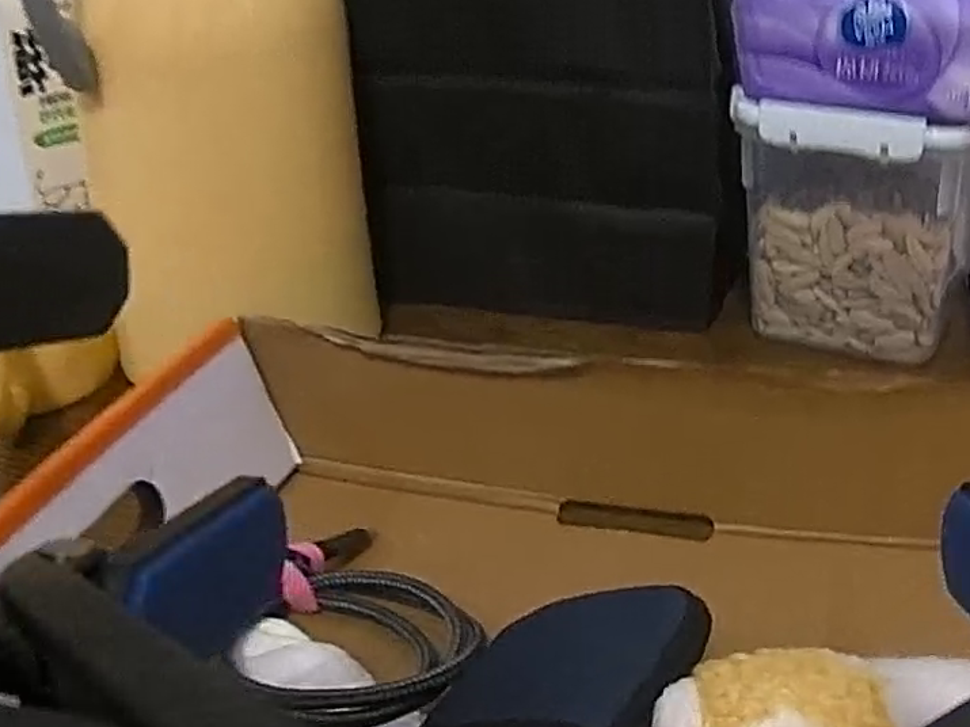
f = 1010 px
Sliding the box at (859,204) straight sideways out of the frame, which way is the shorter trip, right or left? Answer: Right.
Sliding the box at (859,204) straight sideways out of the frame, which way is the shorter trip, left or right? Answer: Right.
